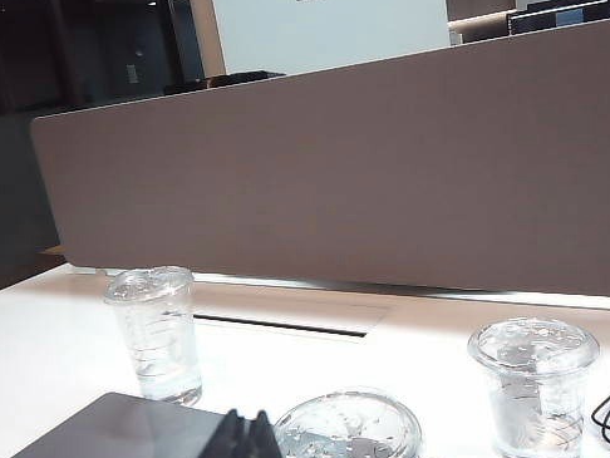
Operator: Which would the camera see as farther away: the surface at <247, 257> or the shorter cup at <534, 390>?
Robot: Ranking the surface at <247, 257> and the shorter cup at <534, 390> by depth, the farther comes out as the surface at <247, 257>.
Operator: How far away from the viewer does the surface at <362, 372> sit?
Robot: From the lens, the surface at <362, 372> is about 65.6 cm away.
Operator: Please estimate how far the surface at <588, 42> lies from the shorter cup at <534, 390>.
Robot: The distance separating the surface at <588, 42> and the shorter cup at <534, 390> is roughly 39.6 cm.
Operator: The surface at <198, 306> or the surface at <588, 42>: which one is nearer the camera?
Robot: In the depth comparison of the surface at <198, 306> and the surface at <588, 42>, the closer one is the surface at <588, 42>.
